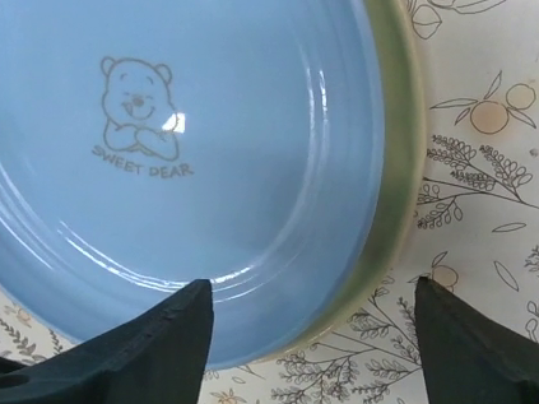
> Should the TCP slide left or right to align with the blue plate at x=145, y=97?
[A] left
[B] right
A
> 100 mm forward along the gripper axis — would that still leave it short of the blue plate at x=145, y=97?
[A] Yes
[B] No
B
